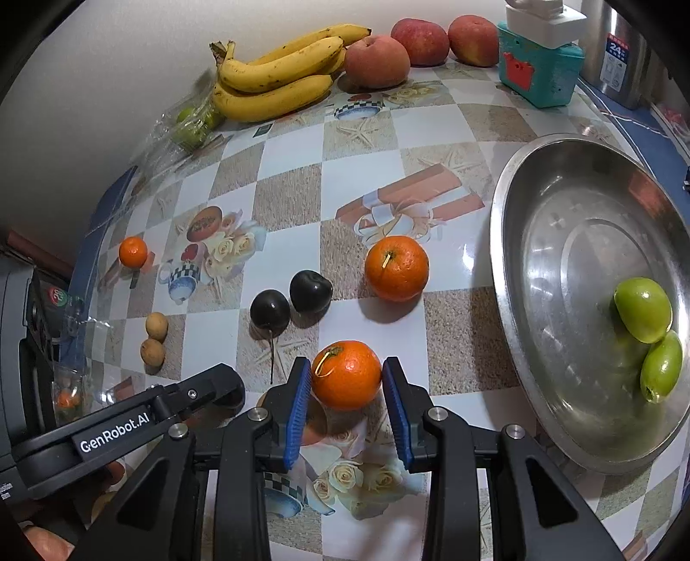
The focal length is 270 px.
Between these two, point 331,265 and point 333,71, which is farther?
point 333,71

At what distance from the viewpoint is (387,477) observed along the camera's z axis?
0.419 feet

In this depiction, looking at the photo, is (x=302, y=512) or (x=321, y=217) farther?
(x=321, y=217)

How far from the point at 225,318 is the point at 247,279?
3.6 cm

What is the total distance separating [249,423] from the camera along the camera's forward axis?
7.0 centimetres

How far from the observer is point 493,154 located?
16.3 cm

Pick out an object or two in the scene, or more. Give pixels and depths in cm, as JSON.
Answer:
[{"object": "orange", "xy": [346, 374], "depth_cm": 10.9}, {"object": "mandarin", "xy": [132, 251], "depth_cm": 23.7}, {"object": "metal bowl", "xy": [517, 206], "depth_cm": 13.1}]

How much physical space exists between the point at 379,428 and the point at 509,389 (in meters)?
0.079

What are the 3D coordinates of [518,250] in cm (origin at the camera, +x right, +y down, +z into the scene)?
(10.6, -2.8, 13.4)

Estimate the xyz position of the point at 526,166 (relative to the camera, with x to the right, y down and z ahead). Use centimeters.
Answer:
(11.8, -8.4, 12.5)

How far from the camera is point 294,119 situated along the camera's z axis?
24.5cm

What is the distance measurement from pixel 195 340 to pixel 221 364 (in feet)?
0.223

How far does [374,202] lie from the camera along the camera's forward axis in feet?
0.594

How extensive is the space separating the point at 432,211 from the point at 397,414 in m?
0.136

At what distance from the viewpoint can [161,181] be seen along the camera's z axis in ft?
1.011

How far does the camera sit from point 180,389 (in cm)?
11.6

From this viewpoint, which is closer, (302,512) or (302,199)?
(302,512)

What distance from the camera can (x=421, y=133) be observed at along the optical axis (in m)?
0.188
